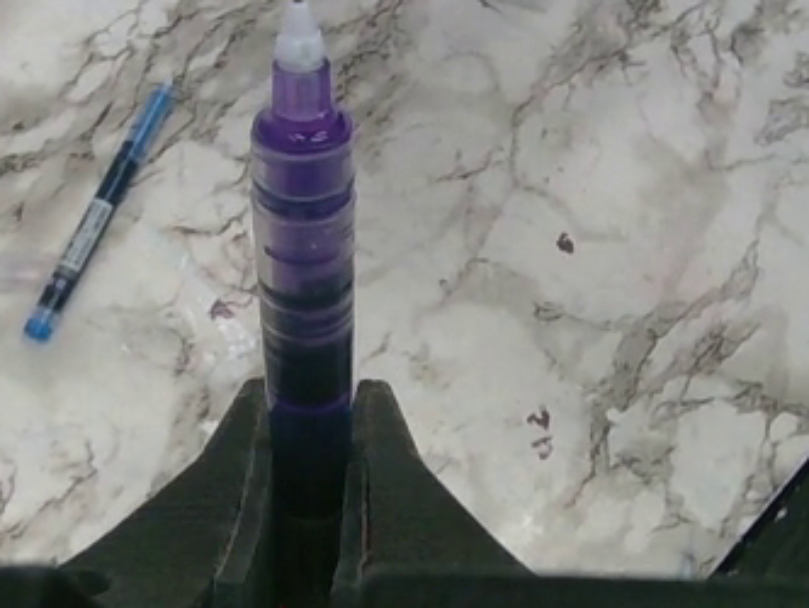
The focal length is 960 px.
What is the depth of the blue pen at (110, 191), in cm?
38.5
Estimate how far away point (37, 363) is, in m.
0.350
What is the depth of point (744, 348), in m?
0.423
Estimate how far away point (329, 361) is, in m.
0.100
